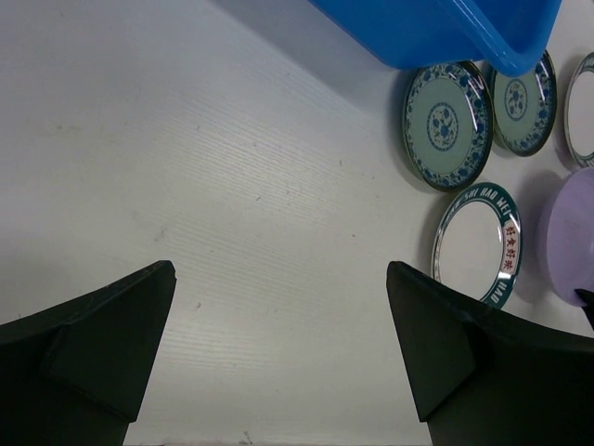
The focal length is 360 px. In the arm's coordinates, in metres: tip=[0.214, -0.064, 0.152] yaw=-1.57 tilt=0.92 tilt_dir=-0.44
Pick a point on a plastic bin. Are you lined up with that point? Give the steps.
Plastic bin: at (409, 32)
Spot straight below the gripper: (197, 235)
Error right in the picture ≈ 0.153 m
Error up in the picture ≈ 0.155 m
Picture right, in the arm's axes = (cos(yaw), sin(yaw)) = (cos(-1.57), sin(-1.57)) = (0.001, -1.000)
Picture up, in the arm's axes = (-sin(yaw), cos(yaw)) = (1.000, 0.001)
Move = error right × picture right + error up × picture up = 0.153 × (0.001, -1.000) + 0.155 × (1.000, 0.001) = (0.155, -0.153) m
New position = tip + move = (0.214, -0.064) + (0.155, -0.153) = (0.369, -0.217) m
Distance to move = √(0.155² + (-0.153)²) = 0.218 m
Lined up (within 0.02 m)? 0.218 ≥ 0.02, so no
